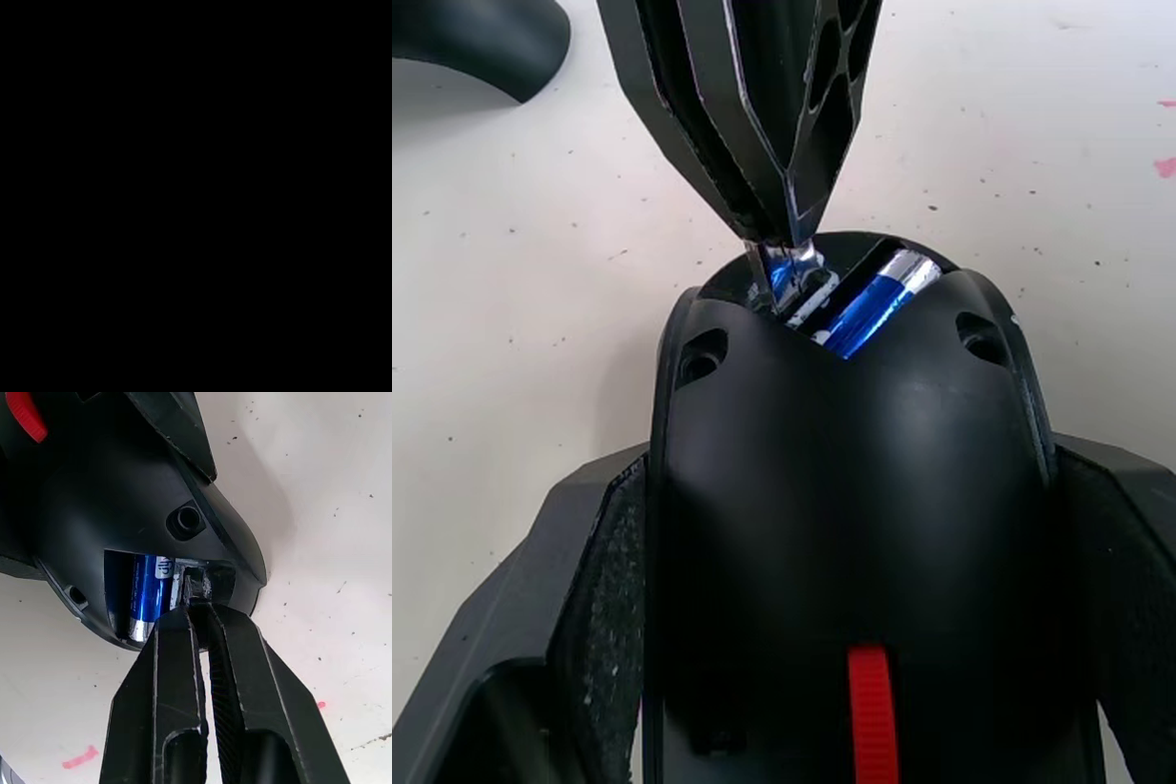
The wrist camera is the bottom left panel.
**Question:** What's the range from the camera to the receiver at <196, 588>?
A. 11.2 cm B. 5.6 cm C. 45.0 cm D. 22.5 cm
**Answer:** A.

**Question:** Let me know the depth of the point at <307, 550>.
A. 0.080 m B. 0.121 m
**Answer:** B.

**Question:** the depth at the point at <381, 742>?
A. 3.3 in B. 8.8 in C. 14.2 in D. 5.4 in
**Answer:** D.

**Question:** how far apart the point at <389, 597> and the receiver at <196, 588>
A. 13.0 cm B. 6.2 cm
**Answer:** B.

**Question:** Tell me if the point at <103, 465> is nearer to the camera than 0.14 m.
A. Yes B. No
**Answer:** A.

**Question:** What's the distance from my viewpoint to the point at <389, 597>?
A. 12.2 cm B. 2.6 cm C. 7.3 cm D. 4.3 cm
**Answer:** A.

